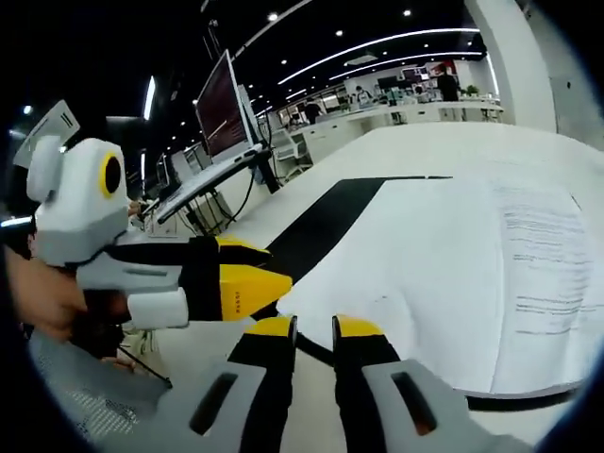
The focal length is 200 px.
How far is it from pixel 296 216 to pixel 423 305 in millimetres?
257

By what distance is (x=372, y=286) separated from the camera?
0.163 m

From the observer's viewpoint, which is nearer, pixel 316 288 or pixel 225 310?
pixel 225 310

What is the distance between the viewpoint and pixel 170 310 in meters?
0.070

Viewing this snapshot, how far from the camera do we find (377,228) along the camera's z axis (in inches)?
9.04

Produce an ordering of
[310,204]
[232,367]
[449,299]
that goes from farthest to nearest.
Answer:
[310,204], [449,299], [232,367]

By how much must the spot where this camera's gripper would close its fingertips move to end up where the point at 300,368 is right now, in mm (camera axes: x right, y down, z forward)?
(-11, 42, 0)

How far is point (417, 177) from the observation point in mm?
307

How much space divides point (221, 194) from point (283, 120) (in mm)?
4289

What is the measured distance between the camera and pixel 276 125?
508.4cm

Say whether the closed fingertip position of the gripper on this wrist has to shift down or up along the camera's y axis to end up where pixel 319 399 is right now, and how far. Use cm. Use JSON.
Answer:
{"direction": "down", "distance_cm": 5.2}

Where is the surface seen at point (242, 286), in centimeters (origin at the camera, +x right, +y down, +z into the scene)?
(-3.6, 2.9, 9.8)

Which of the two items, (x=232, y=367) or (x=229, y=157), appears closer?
(x=232, y=367)

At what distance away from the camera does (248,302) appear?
100 mm

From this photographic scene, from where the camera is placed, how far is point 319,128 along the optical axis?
8.329 ft

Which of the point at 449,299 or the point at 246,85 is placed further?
the point at 246,85

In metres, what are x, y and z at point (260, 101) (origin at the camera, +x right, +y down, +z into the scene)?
(-1.441, -3.728, 4.706)

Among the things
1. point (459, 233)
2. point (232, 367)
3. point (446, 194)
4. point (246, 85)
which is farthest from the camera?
point (246, 85)

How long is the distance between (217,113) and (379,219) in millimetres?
480

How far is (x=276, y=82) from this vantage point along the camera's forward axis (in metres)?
4.416

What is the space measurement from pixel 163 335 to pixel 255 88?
19.516ft

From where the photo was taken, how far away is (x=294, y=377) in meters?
0.120

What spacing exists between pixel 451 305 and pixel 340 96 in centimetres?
616.9

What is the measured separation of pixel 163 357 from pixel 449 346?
0.294 metres

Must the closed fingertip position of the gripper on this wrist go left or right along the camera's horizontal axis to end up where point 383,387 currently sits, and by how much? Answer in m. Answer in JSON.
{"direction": "right", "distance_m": 0.021}

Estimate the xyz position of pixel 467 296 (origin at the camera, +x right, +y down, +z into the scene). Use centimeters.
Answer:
(11.7, 4.9, 10.8)

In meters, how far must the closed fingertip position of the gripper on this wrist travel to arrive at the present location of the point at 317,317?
0.035
